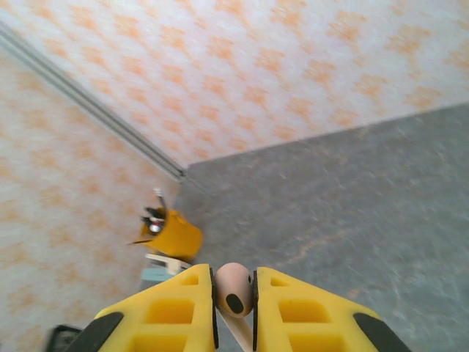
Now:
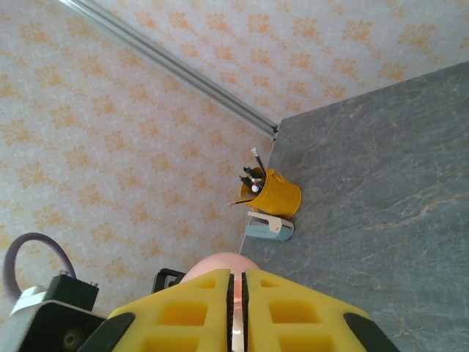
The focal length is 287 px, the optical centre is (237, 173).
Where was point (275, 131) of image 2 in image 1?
[182, 175]
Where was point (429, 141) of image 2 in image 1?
[308, 192]
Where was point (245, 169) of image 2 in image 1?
[147, 208]
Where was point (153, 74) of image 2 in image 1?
[56, 103]
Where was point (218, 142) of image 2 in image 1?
[121, 181]
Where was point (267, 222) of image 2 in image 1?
[165, 265]
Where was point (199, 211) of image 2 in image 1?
[92, 253]
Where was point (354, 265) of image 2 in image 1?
hidden
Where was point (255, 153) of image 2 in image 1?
[158, 193]
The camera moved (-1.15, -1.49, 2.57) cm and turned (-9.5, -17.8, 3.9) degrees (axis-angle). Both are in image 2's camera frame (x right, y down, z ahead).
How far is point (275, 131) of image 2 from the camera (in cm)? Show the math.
Same point in image 1: (182, 175)
Lens distortion: small
Corrected for the turn = (182, 175) rotated by (9.5, 17.8, -3.9) degrees = (271, 128)
Disparity in x = 271 - 275 = -4 px, too small to triangulate
Estimated depth ≈ 94.5 cm
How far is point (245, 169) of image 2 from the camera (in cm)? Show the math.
Same point in image 1: (147, 208)
Lens distortion: small
Corrected for the turn = (147, 208) rotated by (9.5, 17.8, -3.9) degrees = (240, 162)
Disparity in y = 162 - 169 = -7 px, too small to triangulate
Estimated depth ≈ 67.7 cm
